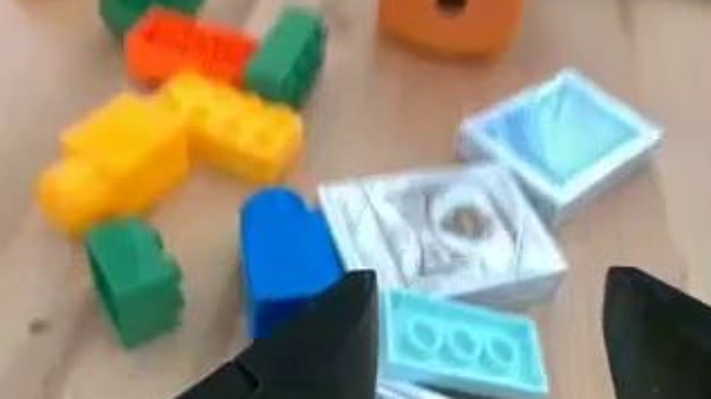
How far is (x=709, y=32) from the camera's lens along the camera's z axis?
0.48 meters

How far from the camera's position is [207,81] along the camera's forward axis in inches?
13.40

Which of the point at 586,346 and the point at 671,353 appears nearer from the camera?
the point at 671,353

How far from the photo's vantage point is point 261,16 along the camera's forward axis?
425mm

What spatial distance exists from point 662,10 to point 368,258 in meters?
0.34

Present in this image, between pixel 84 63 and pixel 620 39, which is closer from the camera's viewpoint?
pixel 84 63

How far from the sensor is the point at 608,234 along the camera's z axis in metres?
0.33

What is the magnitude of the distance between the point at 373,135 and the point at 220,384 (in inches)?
11.75

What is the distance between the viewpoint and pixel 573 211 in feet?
1.10

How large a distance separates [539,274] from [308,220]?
0.10 meters

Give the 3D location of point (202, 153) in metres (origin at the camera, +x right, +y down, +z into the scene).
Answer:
(-0.067, -0.021, 0.330)

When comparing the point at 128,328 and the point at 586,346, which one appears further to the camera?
the point at 586,346

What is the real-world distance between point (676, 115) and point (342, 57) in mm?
198

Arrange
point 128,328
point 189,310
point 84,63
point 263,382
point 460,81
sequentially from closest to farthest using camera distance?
point 263,382 → point 128,328 → point 189,310 → point 84,63 → point 460,81

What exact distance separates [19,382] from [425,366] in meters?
0.14

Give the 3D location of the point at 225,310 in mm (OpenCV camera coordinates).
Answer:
(-48, 42, 282)

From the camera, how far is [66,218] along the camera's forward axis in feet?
0.94

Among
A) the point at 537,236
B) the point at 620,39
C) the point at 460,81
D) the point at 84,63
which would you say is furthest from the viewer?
the point at 620,39

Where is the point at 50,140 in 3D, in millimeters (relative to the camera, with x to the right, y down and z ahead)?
(-135, -27, 334)

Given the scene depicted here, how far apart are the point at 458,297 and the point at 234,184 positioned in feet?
0.38

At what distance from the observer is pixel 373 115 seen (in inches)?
14.75

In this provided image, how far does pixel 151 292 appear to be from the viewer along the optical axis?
25.4 centimetres

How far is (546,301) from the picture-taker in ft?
0.99
